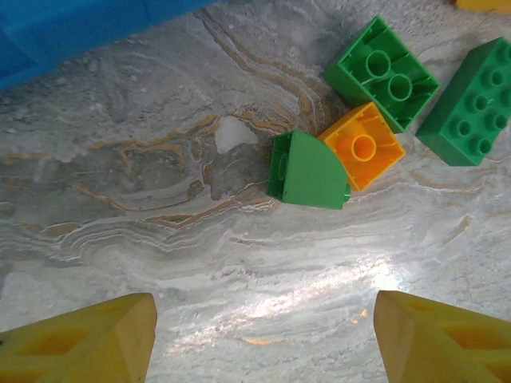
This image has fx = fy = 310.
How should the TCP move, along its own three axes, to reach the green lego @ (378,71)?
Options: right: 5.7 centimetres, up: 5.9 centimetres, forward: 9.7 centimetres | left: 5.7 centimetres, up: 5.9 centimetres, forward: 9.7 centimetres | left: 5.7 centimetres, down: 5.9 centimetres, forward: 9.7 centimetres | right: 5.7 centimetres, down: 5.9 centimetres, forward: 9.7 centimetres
right: 5.7 centimetres, up: 5.9 centimetres, forward: 9.7 centimetres

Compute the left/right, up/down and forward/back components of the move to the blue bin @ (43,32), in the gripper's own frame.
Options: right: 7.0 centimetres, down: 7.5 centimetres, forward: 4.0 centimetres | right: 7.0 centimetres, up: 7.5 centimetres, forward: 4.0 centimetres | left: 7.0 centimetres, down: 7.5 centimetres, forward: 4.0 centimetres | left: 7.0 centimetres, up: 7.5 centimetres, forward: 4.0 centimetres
left: 7.0 centimetres, up: 7.5 centimetres, forward: 4.0 centimetres

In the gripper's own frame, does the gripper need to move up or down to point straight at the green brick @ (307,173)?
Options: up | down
up

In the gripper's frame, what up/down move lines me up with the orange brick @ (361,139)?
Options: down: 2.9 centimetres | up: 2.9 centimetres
up: 2.9 centimetres

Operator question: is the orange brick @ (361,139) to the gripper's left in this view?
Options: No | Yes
No

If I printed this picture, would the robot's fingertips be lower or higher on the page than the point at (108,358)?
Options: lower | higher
higher

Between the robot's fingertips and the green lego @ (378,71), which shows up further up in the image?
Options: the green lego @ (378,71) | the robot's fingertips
the green lego @ (378,71)

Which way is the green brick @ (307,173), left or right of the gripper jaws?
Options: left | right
right

